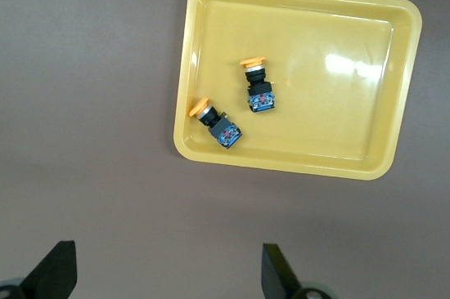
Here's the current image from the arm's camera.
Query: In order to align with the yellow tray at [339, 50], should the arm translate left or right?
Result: Right.
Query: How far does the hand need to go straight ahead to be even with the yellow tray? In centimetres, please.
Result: Approximately 33cm.
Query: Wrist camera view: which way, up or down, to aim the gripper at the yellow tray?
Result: Up.
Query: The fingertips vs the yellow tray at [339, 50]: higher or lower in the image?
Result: Lower.
